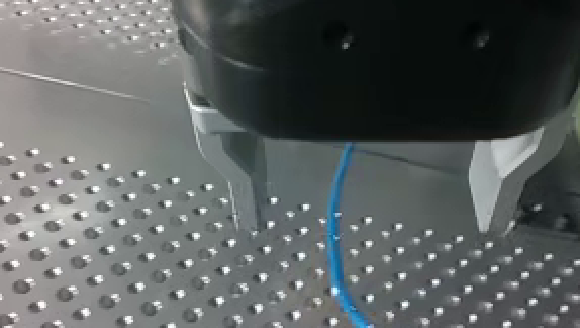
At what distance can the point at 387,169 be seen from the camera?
41.9cm

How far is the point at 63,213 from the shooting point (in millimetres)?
337

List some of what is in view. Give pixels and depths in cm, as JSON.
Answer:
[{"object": "perforated metal counter", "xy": [43, 326], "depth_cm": 28.6}]

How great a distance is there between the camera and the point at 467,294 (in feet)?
1.139

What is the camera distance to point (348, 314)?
0.319 metres

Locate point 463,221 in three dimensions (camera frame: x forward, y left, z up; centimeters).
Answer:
(39.4, -11.3, -3.8)

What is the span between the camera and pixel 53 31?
1.502ft

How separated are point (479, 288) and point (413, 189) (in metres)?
0.084

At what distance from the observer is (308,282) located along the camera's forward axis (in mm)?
333

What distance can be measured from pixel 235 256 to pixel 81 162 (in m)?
0.109

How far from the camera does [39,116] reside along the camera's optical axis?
39.0 cm

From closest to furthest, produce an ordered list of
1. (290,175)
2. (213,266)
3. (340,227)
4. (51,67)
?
(213,266) < (340,227) < (290,175) < (51,67)

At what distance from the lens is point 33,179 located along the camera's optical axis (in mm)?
351

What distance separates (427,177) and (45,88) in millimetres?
260

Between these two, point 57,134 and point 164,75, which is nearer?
point 57,134

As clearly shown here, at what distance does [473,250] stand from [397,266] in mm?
57

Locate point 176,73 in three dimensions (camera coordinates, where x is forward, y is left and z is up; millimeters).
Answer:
(451, 81, 65)

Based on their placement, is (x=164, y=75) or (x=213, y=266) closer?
(x=213, y=266)
